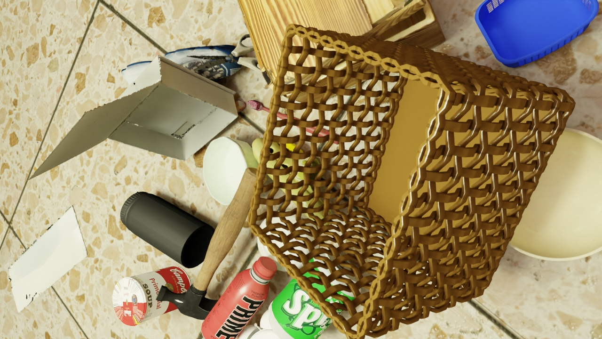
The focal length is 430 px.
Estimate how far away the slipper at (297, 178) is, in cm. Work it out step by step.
Edges: (274, 142), (323, 217)
True size parallel to the image plane ~ 14.1 cm
Apparent size = sqrt((323 - 274)**2 + (217 - 142)**2) = 90 px
Distance = focal length * true size / apparent size = 430 * 14.1 / 90 = 67.4 cm
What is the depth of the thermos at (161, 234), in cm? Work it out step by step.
Edges: (123, 204), (206, 252)
True size parallel to the image plane ~ 18.4 cm
Apparent size = sqrt((206 - 123)**2 + (252 - 204)**2) = 96 px
Distance = focal length * true size / apparent size = 430 * 18.4 / 96 = 82.4 cm
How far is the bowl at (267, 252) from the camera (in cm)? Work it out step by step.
Edges: (278, 217), (278, 270)
True size parallel to the image plane ~ 8.7 cm
Apparent size = 270 - 217 = 53 px
Distance = focal length * true size / apparent size = 430 * 8.7 / 53 = 70.6 cm
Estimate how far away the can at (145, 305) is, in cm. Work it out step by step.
Edges: (113, 309), (189, 278)
True size parallel to the image plane ~ 15.5 cm
Apparent size = sqrt((189 - 113)**2 + (309 - 278)**2) = 82 px
Distance = focal length * true size / apparent size = 430 * 15.5 / 82 = 81.3 cm
